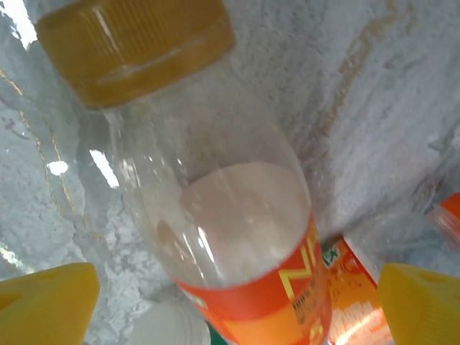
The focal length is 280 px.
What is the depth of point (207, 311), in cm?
9.4
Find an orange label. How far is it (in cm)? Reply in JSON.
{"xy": [282, 308], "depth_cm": 9.3}
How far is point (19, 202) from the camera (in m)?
0.114
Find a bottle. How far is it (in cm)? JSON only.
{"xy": [231, 251], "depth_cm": 7.7}
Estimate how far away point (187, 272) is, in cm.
8.1
